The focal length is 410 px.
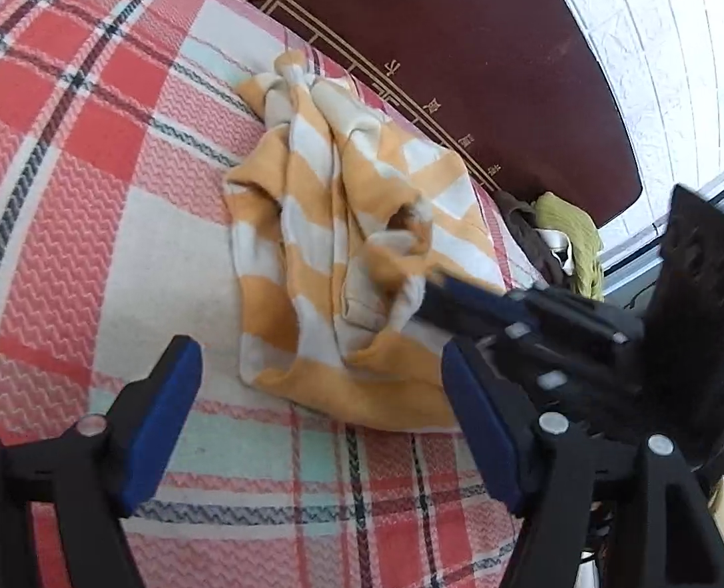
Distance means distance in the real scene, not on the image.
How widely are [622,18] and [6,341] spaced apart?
0.672m

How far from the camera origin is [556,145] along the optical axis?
53.0cm

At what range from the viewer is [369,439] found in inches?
7.32

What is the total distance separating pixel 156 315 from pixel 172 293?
12 mm

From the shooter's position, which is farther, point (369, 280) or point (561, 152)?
point (561, 152)

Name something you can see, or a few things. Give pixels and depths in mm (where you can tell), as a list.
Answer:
- plaid bedspread (4,165): 101 mm
- striped garment (357,258)

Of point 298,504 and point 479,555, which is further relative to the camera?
point 479,555

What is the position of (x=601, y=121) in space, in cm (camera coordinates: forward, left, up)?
(49.7, -36.6, 24.1)

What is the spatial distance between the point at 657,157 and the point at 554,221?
1.014 feet

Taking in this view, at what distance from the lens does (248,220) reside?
183 mm

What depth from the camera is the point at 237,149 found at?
205mm

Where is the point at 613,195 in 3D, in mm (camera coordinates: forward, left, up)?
(641, -470, 164)

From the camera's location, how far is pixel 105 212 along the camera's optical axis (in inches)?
5.17

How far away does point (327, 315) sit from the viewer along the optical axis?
0.171 metres

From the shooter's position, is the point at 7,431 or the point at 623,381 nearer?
the point at 7,431

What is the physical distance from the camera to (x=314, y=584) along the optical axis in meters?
0.128

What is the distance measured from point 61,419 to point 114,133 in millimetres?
122

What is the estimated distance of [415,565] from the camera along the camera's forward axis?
0.559 feet
